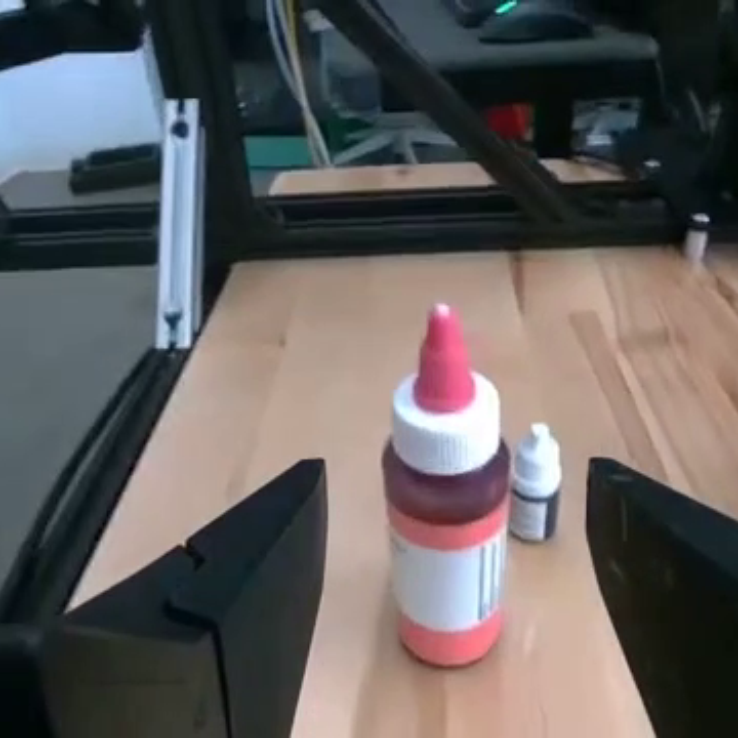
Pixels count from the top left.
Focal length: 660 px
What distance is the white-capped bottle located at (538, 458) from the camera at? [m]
roughly 0.227 m

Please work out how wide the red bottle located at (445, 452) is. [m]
roughly 0.032 m

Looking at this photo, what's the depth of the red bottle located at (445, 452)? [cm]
roughly 15.9 cm

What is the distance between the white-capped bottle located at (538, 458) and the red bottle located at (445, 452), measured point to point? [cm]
roughly 7.8 cm

